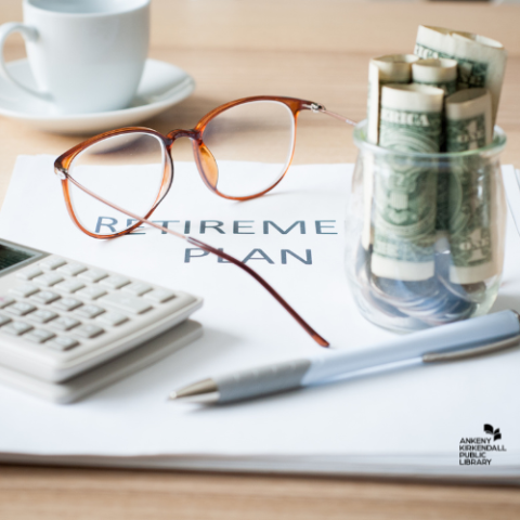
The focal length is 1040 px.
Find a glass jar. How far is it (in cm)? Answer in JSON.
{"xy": [426, 234], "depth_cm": 34.4}
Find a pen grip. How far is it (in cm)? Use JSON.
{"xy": [261, 380], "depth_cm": 33.2}
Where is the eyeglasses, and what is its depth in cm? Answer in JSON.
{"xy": [156, 169], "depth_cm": 50.1}
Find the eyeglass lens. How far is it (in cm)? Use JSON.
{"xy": [116, 180], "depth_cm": 50.4}
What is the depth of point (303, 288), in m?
0.41
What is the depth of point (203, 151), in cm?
50.2
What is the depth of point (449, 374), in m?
0.35
